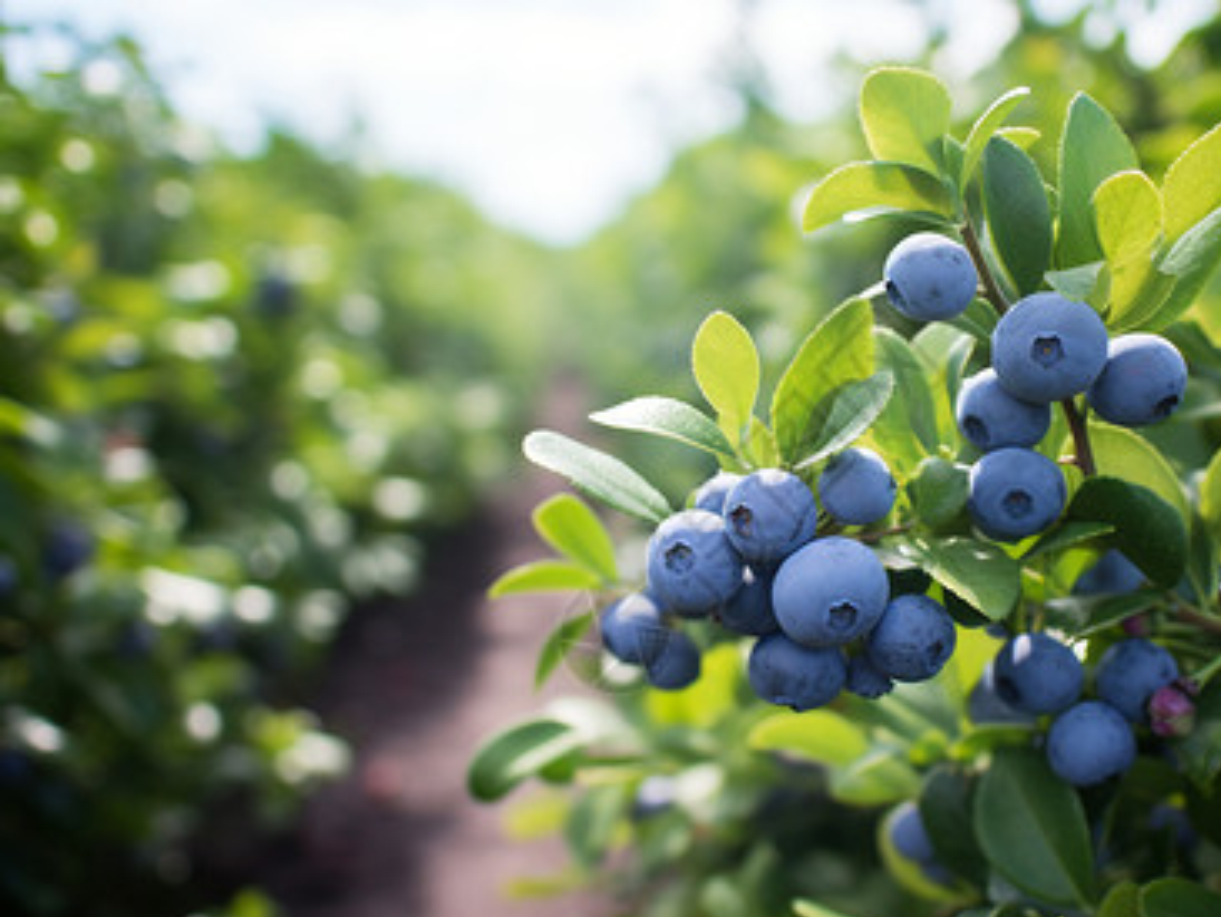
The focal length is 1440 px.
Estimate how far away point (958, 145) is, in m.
0.195
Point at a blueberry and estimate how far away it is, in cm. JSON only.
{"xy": [831, 594], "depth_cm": 17.1}
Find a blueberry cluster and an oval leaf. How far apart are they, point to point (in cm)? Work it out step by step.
Blueberry cluster: pixel (784, 590), depth ≈ 17.3 cm
Oval leaf: pixel (1035, 828), depth ≈ 22.0 cm
Difference in the image plane ≈ 5.5 cm
Depth difference = 22.0 - 17.3 = 4.7 cm
Distance = √(difference in the image plane² + depth difference²) = √(5.5² + 4.7²) = 7.2 cm
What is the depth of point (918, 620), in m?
0.180
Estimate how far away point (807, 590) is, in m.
0.171
